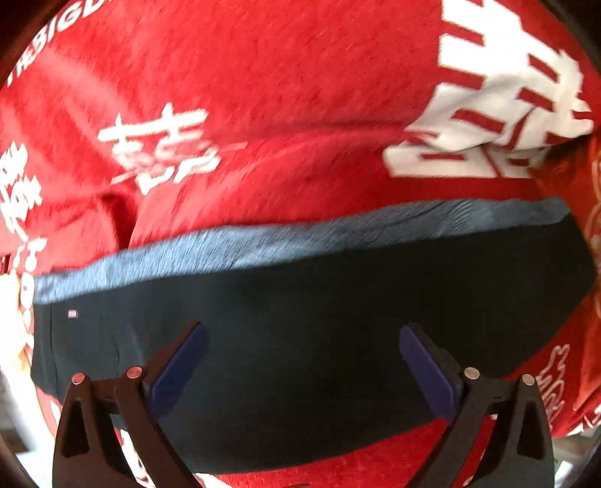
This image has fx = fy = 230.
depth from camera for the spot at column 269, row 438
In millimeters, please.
approximately 135mm

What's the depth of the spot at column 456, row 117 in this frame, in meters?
approximately 0.182m

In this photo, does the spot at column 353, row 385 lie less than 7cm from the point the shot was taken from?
no

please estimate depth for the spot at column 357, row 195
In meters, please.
approximately 0.208m

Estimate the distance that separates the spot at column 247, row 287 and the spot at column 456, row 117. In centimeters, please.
approximately 28.0cm

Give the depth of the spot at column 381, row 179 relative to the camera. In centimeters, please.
approximately 21.3cm

